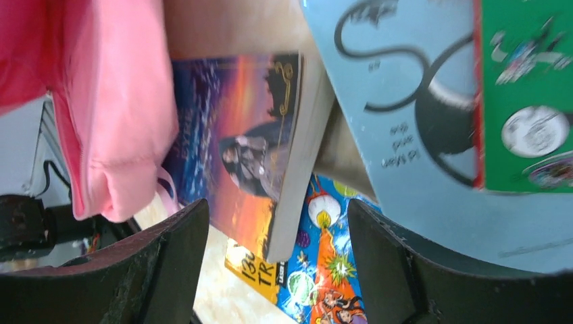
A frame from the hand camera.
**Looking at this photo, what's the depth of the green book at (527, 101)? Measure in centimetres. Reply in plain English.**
The green book at (527, 101) has a depth from the camera of 13.3 centimetres.

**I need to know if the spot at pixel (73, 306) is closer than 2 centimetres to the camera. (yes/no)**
no

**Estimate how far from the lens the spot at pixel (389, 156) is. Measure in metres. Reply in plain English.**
The spot at pixel (389, 156) sits 0.181 metres from the camera.

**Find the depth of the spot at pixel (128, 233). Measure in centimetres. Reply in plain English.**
The spot at pixel (128, 233) has a depth from the camera of 44.9 centimetres.

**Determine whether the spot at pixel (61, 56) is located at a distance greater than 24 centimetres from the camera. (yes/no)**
yes

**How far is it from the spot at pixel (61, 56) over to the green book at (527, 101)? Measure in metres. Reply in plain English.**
distance from the spot at pixel (61, 56) to the green book at (527, 101) is roughly 0.520 metres

